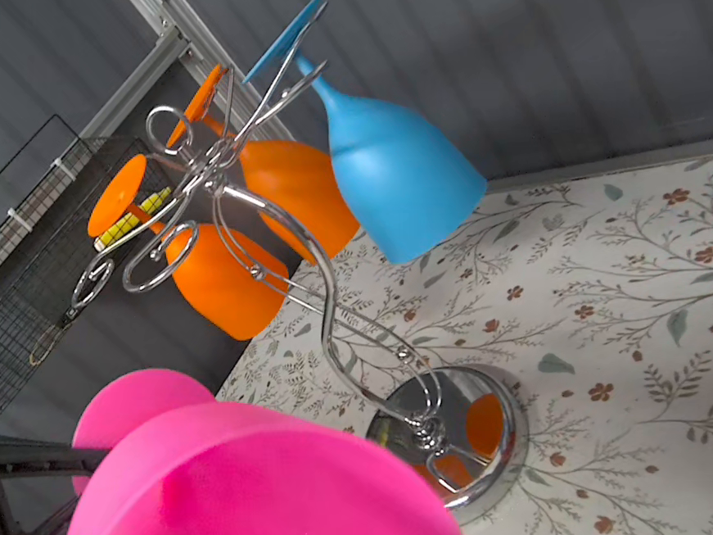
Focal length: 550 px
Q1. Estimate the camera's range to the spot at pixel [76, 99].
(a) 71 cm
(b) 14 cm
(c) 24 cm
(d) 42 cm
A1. a

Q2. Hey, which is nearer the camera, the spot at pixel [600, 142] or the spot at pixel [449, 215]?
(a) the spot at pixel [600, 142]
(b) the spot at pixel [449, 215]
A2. b

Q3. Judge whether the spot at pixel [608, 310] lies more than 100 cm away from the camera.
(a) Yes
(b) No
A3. b

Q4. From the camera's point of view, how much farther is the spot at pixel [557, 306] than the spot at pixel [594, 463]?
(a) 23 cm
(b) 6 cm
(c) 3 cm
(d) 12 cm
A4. d

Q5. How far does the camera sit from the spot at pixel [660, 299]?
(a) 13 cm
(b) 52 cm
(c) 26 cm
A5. b

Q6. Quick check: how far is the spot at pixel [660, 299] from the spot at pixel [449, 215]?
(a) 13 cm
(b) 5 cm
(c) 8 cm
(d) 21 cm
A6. d

